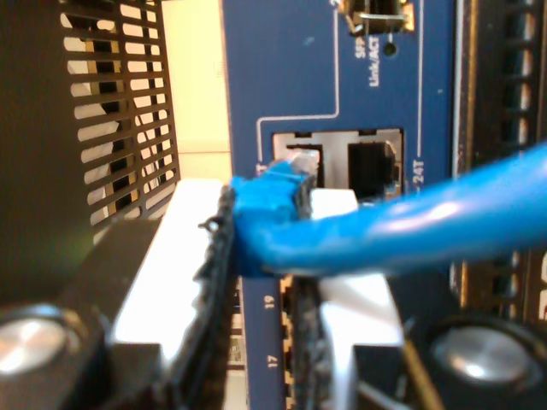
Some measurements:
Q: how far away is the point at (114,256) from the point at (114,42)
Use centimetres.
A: Approximately 34 centimetres.
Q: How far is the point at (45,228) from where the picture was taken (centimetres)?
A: Maybe 30 centimetres.
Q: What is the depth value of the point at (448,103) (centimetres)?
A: The camera is 10 centimetres from the point at (448,103).
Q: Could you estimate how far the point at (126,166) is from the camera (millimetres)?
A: Somewhere near 393 millimetres.
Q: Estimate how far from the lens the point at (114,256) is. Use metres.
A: 0.08 metres from the camera.
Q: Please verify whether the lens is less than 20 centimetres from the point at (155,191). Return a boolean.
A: false
